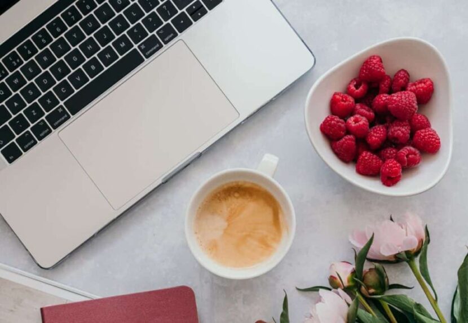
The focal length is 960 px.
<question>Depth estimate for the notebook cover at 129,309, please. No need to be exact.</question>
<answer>Roughly 36 in.</answer>
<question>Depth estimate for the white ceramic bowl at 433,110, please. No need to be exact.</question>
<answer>Roughly 37 in.</answer>
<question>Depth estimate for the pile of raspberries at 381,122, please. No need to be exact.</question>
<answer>Roughly 37 in.</answer>
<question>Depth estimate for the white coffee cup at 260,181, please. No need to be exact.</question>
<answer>Roughly 36 in.</answer>
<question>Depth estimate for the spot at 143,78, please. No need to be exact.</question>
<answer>Roughly 37 in.</answer>
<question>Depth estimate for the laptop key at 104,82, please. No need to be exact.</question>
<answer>Roughly 37 in.</answer>
